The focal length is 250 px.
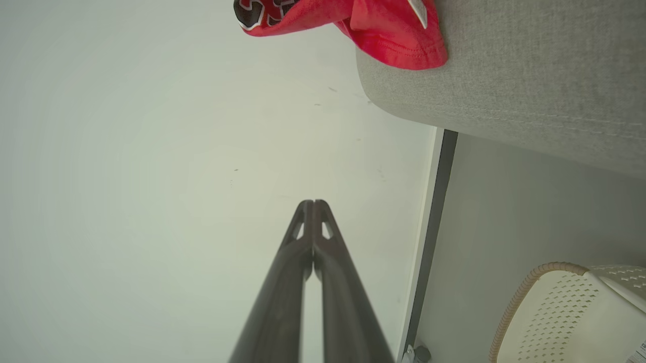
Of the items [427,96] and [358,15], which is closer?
[358,15]

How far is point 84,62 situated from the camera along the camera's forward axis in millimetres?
478

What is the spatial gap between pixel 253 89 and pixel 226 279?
21.49 inches

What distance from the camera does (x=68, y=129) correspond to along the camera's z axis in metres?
0.52

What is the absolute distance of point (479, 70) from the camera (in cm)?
16.7

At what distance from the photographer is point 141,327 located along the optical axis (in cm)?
78.7

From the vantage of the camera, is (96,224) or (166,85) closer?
(166,85)

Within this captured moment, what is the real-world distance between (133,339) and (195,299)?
11.32 inches

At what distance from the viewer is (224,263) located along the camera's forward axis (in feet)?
2.39

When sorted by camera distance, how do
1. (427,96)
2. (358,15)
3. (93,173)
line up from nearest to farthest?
(358,15), (427,96), (93,173)

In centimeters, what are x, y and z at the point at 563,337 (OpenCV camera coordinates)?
(40.2, 22.9, 38.8)

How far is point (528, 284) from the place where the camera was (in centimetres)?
35.1

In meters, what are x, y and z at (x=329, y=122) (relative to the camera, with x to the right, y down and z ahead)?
(0.017, -0.190, 0.600)

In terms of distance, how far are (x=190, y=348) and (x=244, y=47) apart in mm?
955

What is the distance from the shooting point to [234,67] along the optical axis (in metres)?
0.52

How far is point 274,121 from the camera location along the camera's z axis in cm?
58.3

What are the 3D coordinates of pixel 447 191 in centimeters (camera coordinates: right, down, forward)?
(37.3, -2.6, 73.4)

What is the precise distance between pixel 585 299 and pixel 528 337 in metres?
0.11

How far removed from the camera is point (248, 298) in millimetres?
779

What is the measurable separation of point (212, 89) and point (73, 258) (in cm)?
61.2

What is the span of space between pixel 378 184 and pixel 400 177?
0.06 metres

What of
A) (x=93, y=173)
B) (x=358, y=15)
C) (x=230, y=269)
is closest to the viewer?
(x=358, y=15)
